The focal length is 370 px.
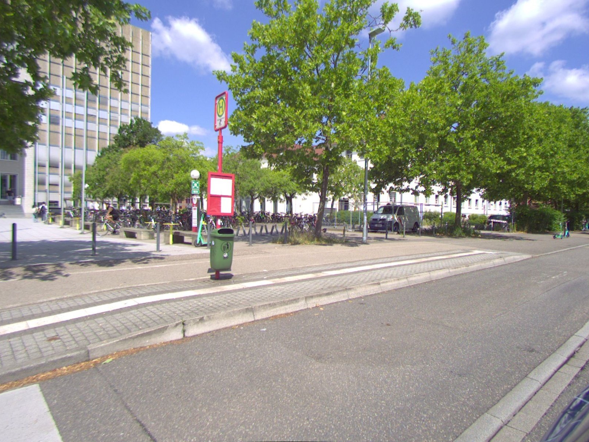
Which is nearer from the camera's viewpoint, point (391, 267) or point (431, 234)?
point (391, 267)

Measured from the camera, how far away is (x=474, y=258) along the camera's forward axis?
1091 centimetres

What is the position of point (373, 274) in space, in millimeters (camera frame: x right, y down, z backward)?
(1639, 1051, -7566)

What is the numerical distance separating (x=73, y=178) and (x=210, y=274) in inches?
1431

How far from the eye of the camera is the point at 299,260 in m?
9.15

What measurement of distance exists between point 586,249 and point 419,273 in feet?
49.5

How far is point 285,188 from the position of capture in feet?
116

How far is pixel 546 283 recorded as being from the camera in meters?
8.41

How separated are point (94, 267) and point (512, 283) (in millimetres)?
8975

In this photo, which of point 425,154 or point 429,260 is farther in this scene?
point 425,154

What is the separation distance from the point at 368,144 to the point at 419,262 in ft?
13.4

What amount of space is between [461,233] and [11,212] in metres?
41.0

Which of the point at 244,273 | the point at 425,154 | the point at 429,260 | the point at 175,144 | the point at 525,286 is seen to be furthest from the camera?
the point at 175,144

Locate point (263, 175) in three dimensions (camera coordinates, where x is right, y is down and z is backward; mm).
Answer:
(-2540, -3528, -29711)

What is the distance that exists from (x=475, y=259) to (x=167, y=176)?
19.1 meters

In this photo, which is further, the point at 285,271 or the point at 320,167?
the point at 320,167

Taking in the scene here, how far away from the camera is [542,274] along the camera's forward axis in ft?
31.6

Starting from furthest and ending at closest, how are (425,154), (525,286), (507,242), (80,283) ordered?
1. (425,154)
2. (507,242)
3. (525,286)
4. (80,283)

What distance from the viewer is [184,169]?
23840 mm

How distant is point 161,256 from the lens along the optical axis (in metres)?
8.86

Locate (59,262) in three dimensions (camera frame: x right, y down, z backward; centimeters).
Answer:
(-498, 84, -771)

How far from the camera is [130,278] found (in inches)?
250

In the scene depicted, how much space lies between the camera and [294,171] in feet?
47.0
